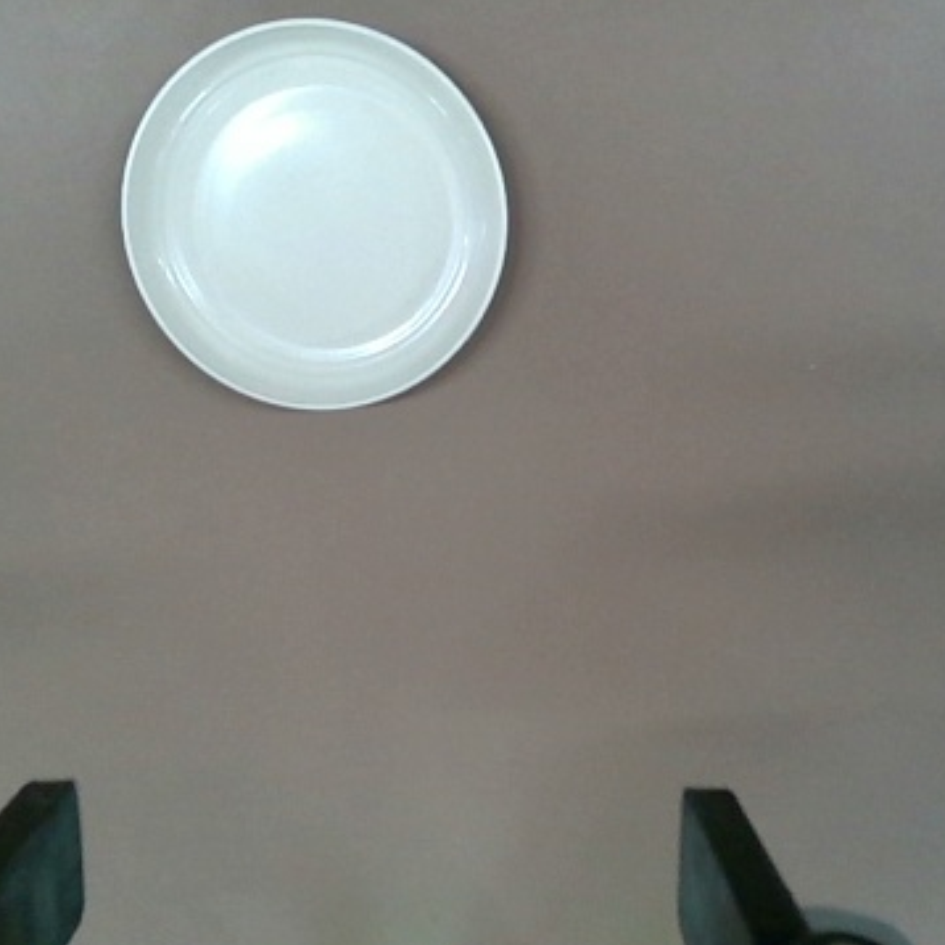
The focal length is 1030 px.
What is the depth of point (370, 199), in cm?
54.4
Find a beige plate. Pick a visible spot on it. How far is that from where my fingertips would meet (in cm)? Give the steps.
Where the fingertips would meet: pixel (390, 811), depth ≈ 16.4 cm
Beige plate: pixel (315, 215), depth ≈ 54.7 cm
Forward = object depth - fingertip depth = 54.7 - 16.4 = 38.3 cm
Right of the fingertips ≈ -6.5 cm
Down from the fingertips ≈ -18.0 cm
Straight-line distance = sqrt(forward^2 + right^2 + down^2) = sqrt(38.3^2 + (-6.5)^2 + (-18.0)^2) = 42.8 cm
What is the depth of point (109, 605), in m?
0.62
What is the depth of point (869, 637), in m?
0.61
